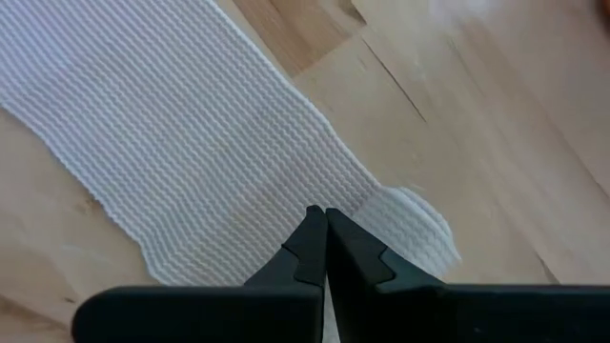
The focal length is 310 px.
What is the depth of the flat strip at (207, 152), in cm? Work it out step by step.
True size ≈ 10.4 cm
Endpoints: (129, 236), (281, 74)
Size in the image = √((281 - 129)² + (236 - 74)²) = 222 px
Depth = focal length × true size / size in the image = 310 × 10.4 / 222 = 14.5 cm
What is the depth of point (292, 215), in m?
0.144
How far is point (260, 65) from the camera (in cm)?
14.7
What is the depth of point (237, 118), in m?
0.145
